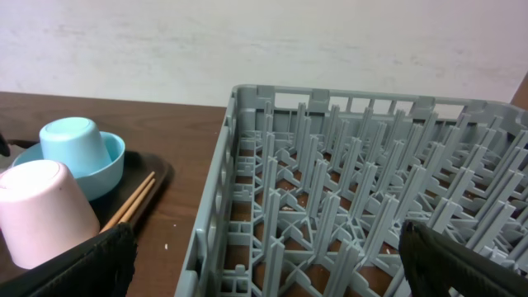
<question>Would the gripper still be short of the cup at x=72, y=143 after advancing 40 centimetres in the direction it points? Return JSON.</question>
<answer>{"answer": false}</answer>
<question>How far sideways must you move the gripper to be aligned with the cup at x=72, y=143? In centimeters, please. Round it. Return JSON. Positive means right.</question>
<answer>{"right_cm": -21}</answer>
